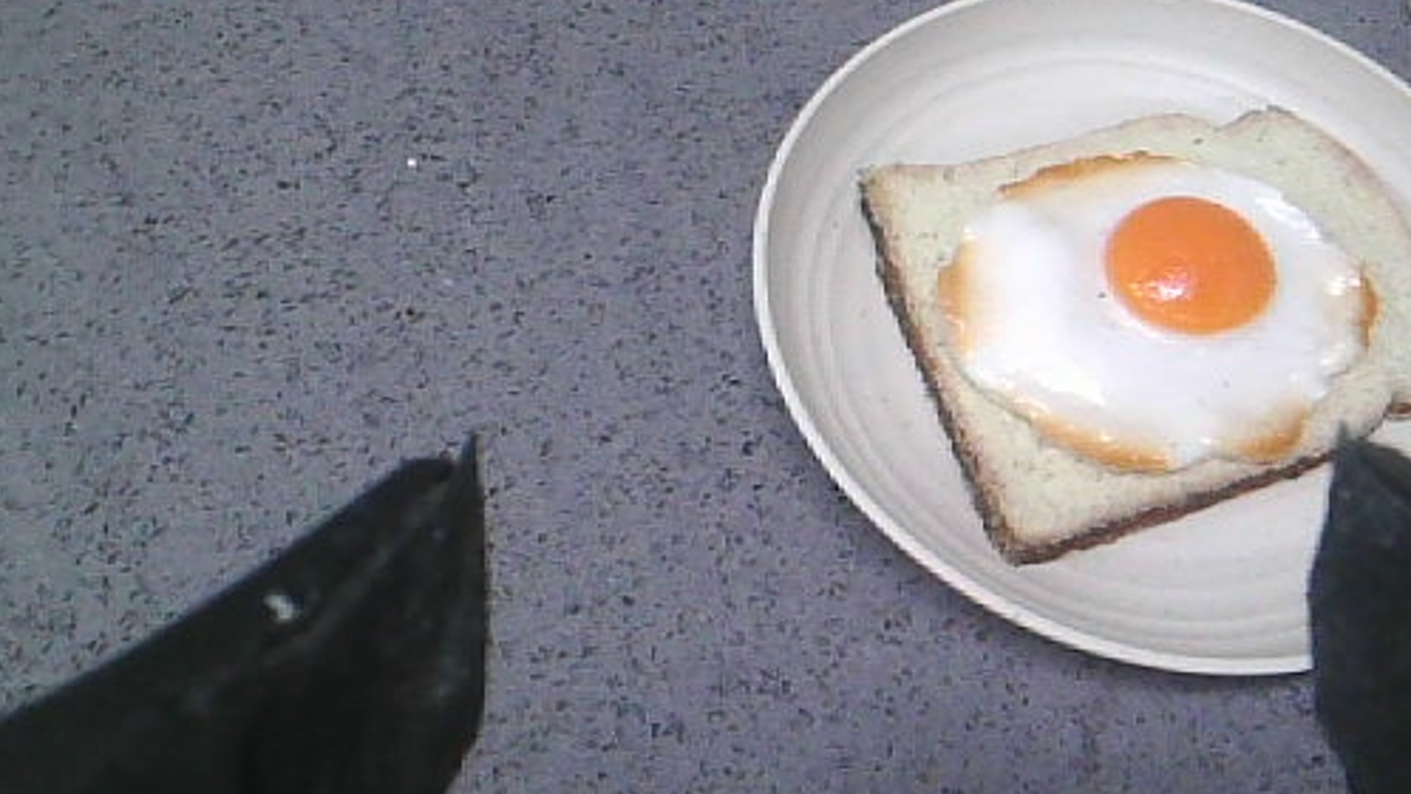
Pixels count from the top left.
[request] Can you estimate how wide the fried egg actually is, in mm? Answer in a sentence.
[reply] For the fried egg, the width is 90 mm.
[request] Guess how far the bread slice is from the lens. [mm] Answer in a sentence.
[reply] Along the camera's viewing axis, the bread slice is 308 mm out.
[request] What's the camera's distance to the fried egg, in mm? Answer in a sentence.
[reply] From the look of it, the fried egg is 332 mm from the camera.
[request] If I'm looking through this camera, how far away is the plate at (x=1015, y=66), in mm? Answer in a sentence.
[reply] Along the camera's viewing axis, the plate at (x=1015, y=66) is 396 mm out.
